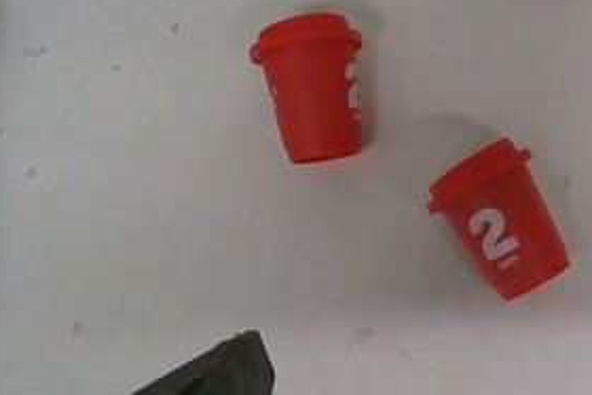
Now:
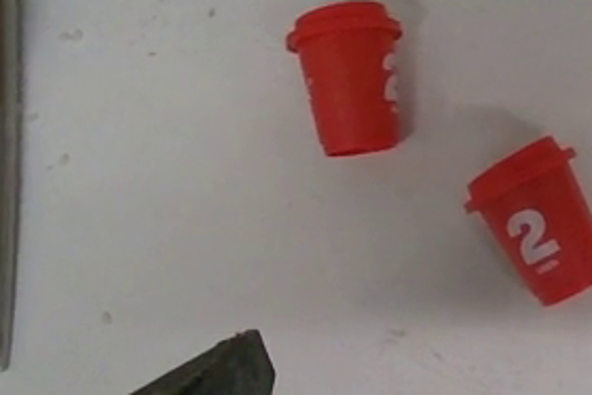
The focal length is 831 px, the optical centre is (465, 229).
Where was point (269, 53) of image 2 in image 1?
[233, 65]
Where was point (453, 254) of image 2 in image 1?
[417, 255]
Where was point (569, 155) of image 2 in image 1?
[526, 156]
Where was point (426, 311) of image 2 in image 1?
[392, 310]
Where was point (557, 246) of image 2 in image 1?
[516, 242]
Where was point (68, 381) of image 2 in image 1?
[39, 392]
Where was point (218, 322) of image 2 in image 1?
[189, 328]
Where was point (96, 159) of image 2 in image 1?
[62, 172]
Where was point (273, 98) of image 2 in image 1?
[238, 109]
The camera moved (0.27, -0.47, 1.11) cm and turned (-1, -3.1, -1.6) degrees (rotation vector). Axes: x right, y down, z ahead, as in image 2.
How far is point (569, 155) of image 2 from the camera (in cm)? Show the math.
Same point in image 1: (526, 156)
Lens distortion: small
With the camera's turn undone = (526, 156) rotated by (1, 3.1, 1.6) degrees = (574, 143)
Shift in y = 143 - 155 = -12 px
Pixels from centre = 143 - 229 = -86 px
Depth = (focal length * move down - pixels from centre * move ahead) / shift = (831 * (-0.47) - (-86) * 1.11) / (-12) = (-390.57 - (-95.46)) / (-12) = -295.11 / (-12) = 24.6 cm
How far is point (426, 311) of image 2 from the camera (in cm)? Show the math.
Same point in image 1: (392, 310)
Lens distortion: small
With the camera's turn undone = (392, 310) rotated by (1, 3.1, 1.6) degrees = (435, 294)
Shift in y = 294 - 311 = -17 px
Pixels from centre = 294 - 229 = 65 px
Depth = (focal length * move down - pixels from centre * move ahead) / shift = (831 * (-0.47) - 65 * 1.11) / (-17) = (-390.57 - 72.15) / (-17) = -462.72 / (-17) = 27.2 cm
